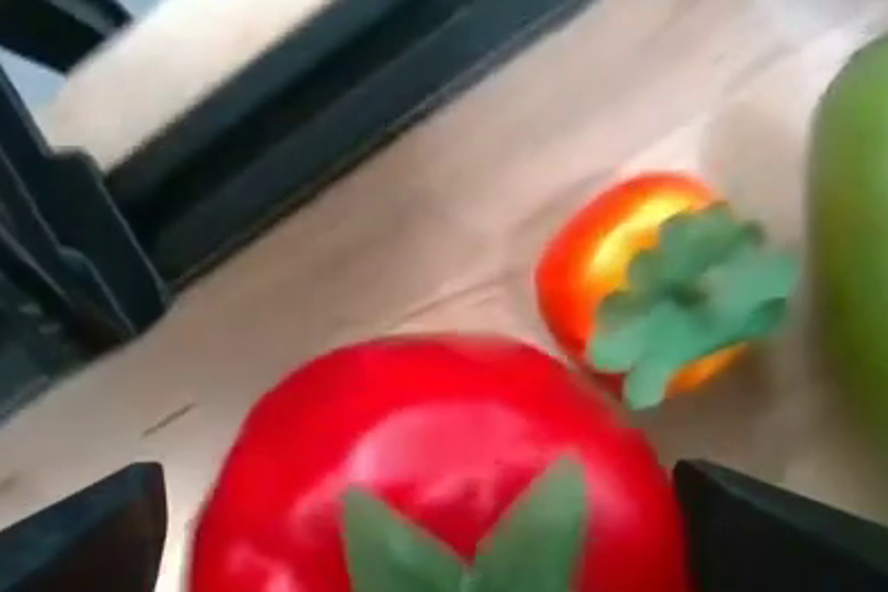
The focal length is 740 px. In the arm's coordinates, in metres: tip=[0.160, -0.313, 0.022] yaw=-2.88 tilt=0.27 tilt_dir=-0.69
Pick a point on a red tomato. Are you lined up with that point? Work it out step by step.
Red tomato: at (442, 549)
Where the gripper would land: (430, 494)
Offset right in the image ≈ 0.003 m
Offset up in the image ≈ 0.001 m
Image right, in the arm's axes = (cos(yaw), sin(yaw)) = (cos(-2.88), sin(-2.88)) = (-0.966, -0.259)
Image up, in the arm's axes = (-sin(yaw), cos(yaw)) = (0.259, -0.966)
Move = offset right * image right + offset up * image up = 0.003 * (-0.966, -0.259) + 0.001 * (0.259, -0.966) = (-0.003, -0.002) m
Goal = tip + move = (0.160, -0.313) + (-0.003, -0.002) = (0.157, -0.315) m
Length of the move = sqrt((-0.003)^2 + (-0.002)^2) = 0.004 m
Lined up (within 0.02 m)? 0.004 < 0.02, so yes
